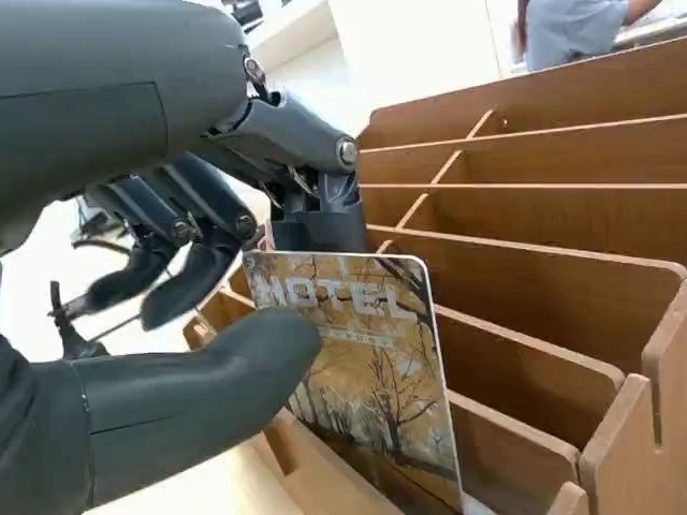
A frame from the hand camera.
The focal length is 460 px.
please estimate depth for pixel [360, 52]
40.1 cm
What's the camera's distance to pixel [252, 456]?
22.7 cm
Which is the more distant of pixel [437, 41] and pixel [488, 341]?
pixel [437, 41]
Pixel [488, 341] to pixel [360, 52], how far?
34.6 cm
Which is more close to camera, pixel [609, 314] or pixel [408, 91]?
pixel [609, 314]
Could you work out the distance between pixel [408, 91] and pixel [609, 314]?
35.0 cm
